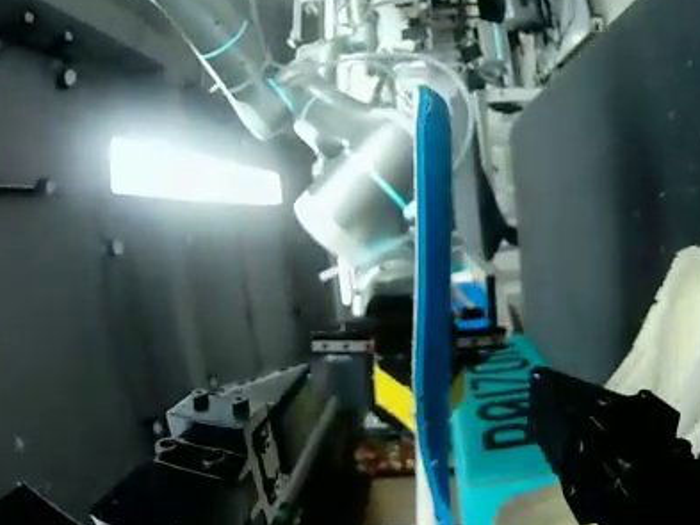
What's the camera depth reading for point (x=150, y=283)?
279.9 cm.

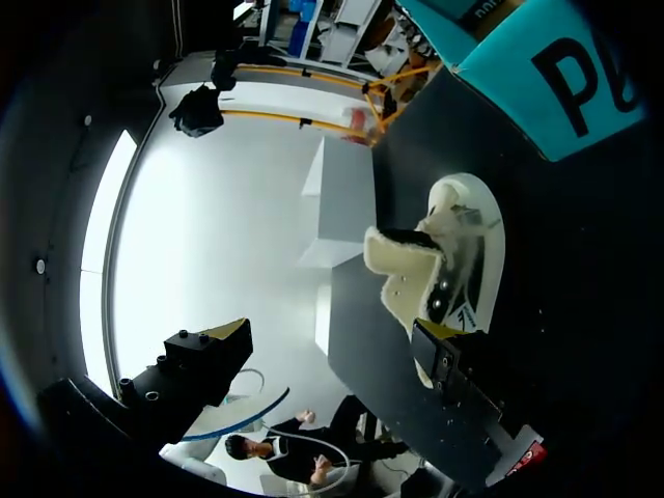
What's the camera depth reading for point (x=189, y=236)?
150.5 cm.

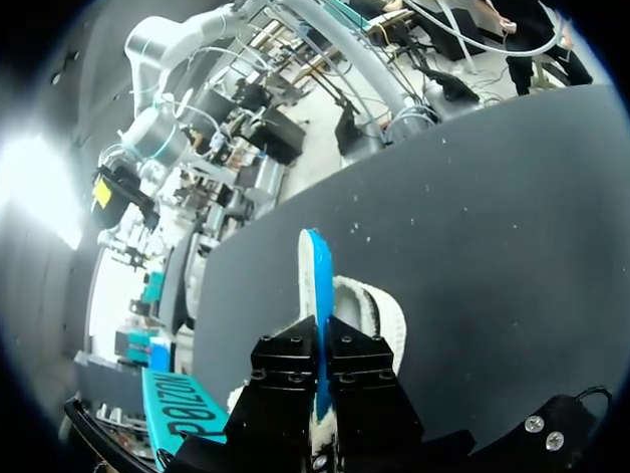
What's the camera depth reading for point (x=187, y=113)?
406.9 cm.

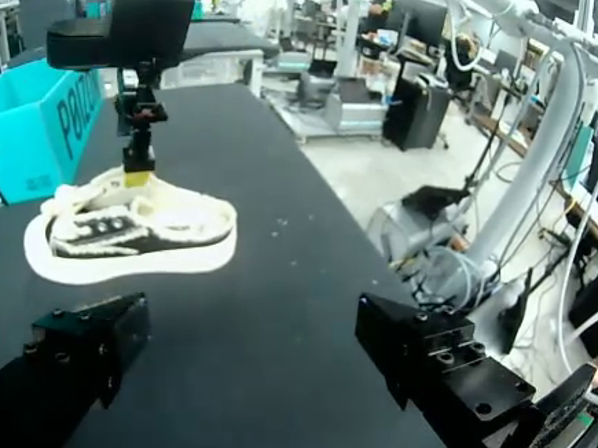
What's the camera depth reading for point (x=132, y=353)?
8.4 cm.

